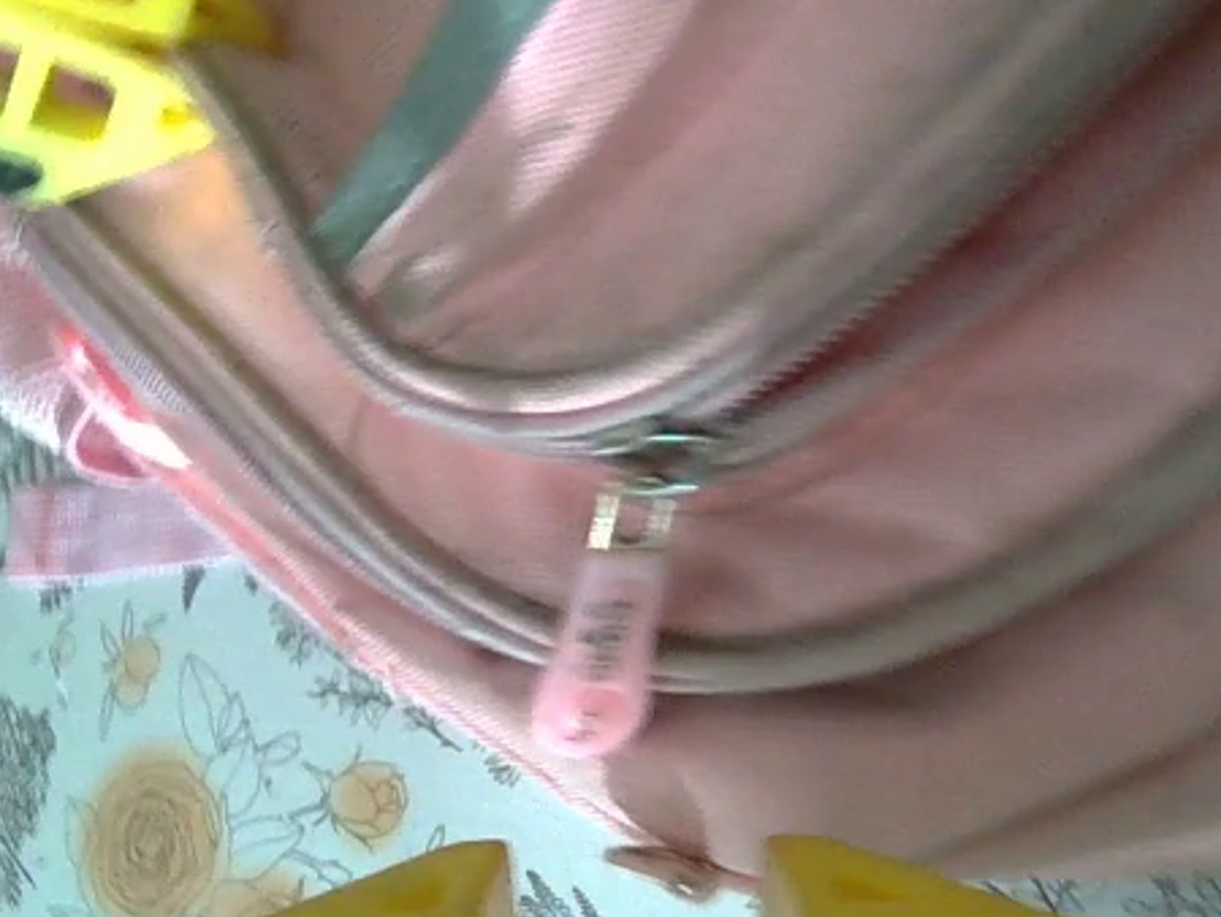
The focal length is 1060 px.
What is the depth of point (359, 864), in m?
0.226
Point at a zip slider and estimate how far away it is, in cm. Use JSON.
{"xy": [592, 698], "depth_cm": 11.8}
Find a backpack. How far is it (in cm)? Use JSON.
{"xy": [831, 332], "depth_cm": 10.5}
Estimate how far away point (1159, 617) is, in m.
0.117
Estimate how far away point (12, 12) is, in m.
0.135
